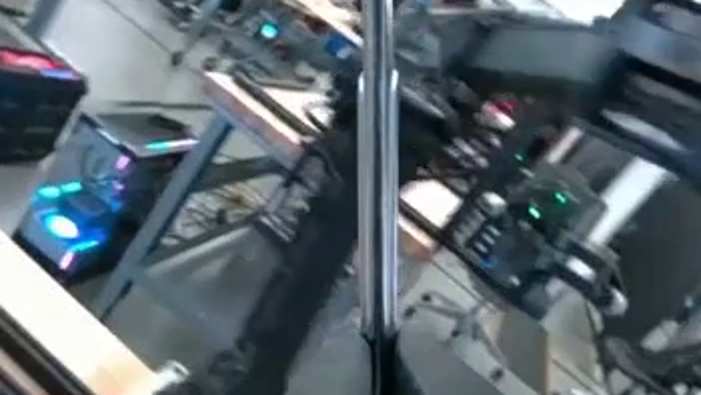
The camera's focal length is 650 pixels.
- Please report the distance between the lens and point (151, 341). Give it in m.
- Looks like 1.91 metres.
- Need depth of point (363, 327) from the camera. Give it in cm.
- It's about 10 centimetres away.
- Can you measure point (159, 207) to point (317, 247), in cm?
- That's roughly 144 centimetres.
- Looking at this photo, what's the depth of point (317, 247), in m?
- About 0.48 metres from the camera.
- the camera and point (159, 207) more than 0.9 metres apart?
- yes
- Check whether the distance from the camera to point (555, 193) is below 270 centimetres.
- yes
